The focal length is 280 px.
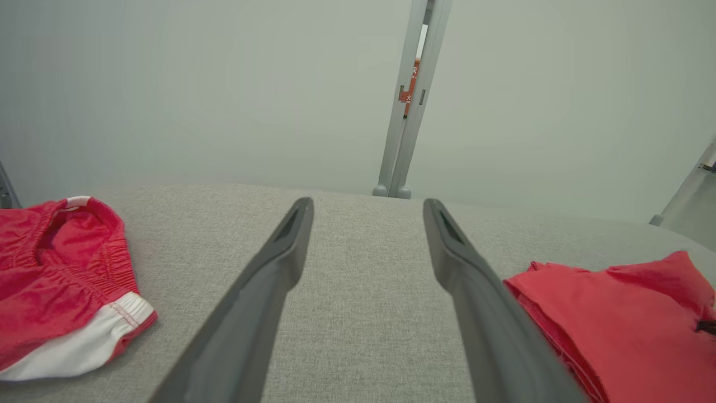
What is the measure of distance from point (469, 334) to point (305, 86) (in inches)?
24.98

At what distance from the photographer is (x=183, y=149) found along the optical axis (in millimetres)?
665

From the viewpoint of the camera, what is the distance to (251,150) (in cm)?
68.0

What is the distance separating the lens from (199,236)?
0.285 meters

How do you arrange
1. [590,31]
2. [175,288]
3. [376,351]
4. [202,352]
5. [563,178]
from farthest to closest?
[563,178], [590,31], [175,288], [376,351], [202,352]

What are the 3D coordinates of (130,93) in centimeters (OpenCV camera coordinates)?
(-51.4, -22.2, 59.5)

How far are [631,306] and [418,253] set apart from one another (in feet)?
0.645

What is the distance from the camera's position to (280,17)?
0.551 metres

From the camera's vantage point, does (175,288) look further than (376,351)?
Yes

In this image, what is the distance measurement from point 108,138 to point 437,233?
0.848 meters

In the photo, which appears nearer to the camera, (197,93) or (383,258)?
(383,258)

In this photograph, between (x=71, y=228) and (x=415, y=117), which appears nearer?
(x=71, y=228)

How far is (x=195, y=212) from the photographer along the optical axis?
1.060ft

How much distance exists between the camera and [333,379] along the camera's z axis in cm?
18.0

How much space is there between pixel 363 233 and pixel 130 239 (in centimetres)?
24.4

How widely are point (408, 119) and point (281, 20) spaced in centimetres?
35.2

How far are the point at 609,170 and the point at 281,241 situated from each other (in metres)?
1.062

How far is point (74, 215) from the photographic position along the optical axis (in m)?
0.250

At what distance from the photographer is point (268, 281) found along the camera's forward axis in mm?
70

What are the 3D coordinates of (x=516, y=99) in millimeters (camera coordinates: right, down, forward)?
(392, -229, 670)

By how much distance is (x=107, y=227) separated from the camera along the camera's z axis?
261mm

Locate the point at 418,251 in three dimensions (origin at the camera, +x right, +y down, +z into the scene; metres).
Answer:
(0.067, 0.067, 0.307)

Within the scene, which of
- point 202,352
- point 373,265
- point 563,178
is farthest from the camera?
point 563,178
